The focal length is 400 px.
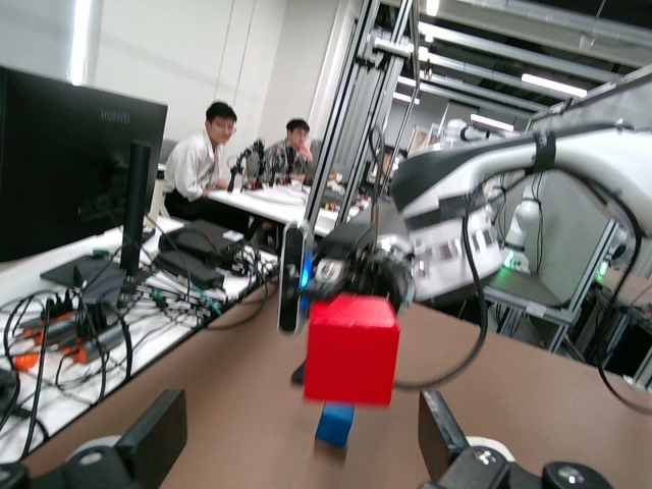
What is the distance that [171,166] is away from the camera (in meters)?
2.56

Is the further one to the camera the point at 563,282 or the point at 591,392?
the point at 563,282

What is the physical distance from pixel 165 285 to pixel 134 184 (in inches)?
9.83

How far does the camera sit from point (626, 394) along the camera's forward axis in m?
1.19

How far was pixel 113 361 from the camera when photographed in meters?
0.66

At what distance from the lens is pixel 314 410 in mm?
705

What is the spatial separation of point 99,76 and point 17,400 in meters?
2.65

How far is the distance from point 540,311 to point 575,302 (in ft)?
0.69

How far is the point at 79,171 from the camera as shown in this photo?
2.625 ft

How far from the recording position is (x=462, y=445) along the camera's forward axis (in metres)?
0.11

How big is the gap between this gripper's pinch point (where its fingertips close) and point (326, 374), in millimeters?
124

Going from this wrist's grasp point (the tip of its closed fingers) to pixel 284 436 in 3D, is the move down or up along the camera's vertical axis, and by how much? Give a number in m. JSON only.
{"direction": "down", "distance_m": 0.235}

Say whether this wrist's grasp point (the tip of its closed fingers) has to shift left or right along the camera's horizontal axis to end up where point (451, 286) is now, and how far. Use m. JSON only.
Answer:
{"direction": "right", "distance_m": 0.152}

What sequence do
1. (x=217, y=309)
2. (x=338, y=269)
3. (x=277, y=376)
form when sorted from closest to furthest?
(x=338, y=269) → (x=277, y=376) → (x=217, y=309)

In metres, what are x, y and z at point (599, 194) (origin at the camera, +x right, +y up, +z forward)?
(0.315, 0.064, 0.456)

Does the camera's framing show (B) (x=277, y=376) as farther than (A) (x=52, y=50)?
No

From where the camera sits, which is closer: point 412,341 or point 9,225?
point 9,225

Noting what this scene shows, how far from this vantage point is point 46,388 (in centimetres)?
57.2

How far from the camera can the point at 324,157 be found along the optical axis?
4.528 feet

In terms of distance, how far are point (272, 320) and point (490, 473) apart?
35.74 inches

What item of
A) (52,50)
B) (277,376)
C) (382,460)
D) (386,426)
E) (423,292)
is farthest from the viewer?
(52,50)

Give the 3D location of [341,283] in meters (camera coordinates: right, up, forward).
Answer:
(0.012, -0.034, 0.389)

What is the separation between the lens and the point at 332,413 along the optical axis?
631 millimetres

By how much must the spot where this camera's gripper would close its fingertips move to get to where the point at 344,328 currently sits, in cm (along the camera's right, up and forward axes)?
(2.1, 0.5, 11.8)

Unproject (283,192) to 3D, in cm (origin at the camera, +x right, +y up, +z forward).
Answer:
(-33.8, 42.3, 293.6)

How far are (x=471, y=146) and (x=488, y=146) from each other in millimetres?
20

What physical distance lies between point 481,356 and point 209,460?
863 millimetres
